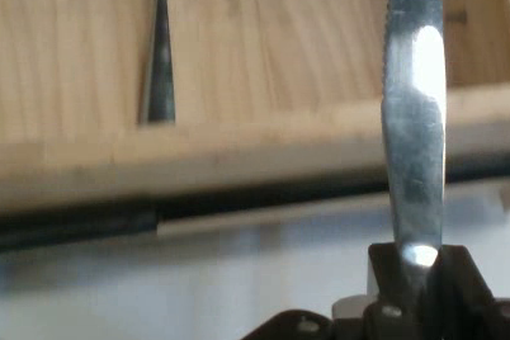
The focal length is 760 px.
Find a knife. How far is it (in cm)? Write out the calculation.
Pixel: (414, 103)
Endpoints: (385, 79), (445, 79)
Size in the image = 445 − 385 = 60 px
Real size ≈ 1.4 cm
Distance from the camera = focal length × real size ÷ size in the image = 760 × 1.4 ÷ 60 = 17.7 cm
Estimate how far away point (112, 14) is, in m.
0.433
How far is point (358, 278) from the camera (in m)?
0.417
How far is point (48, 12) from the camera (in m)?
0.430
